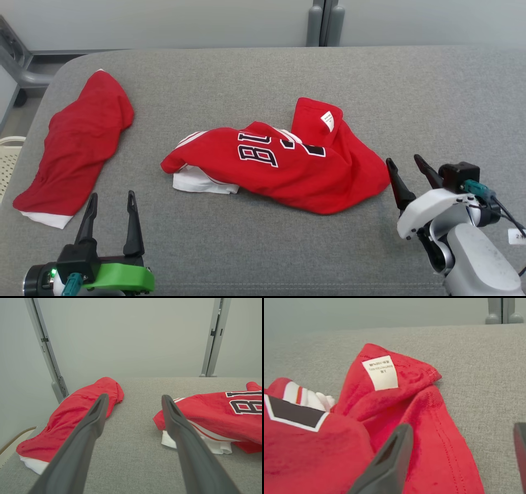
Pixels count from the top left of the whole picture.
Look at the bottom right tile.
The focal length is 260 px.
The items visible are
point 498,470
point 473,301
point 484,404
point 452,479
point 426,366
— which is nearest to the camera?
point 452,479

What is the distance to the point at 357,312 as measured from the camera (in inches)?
34.46

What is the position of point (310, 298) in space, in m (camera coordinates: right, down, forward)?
(-0.260, -0.313, 0.909)

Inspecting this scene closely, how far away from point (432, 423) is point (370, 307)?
705mm

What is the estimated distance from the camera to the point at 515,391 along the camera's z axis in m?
0.238

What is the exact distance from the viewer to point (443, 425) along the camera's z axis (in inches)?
8.54

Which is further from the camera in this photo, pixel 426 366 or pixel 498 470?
pixel 426 366

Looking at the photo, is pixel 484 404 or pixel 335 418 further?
pixel 484 404

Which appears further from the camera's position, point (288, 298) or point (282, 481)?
point (288, 298)

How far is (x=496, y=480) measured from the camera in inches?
6.90

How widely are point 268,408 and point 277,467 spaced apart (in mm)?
42

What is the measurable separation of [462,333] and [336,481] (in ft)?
0.948

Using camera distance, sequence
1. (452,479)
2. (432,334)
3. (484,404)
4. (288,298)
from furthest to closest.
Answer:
(288,298) → (432,334) → (484,404) → (452,479)

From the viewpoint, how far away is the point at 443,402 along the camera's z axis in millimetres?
250

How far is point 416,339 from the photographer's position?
1.281ft

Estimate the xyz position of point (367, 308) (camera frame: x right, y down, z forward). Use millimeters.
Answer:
(-78, -275, 850)

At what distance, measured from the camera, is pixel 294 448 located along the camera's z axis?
18.9 cm

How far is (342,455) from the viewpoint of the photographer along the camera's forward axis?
184 mm

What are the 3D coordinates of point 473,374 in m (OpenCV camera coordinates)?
(0.088, -0.025, 0.278)

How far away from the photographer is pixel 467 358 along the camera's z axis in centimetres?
30.9

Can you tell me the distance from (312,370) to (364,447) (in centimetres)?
23.0

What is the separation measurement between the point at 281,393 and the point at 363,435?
9.3 cm

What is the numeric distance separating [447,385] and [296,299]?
0.814 metres
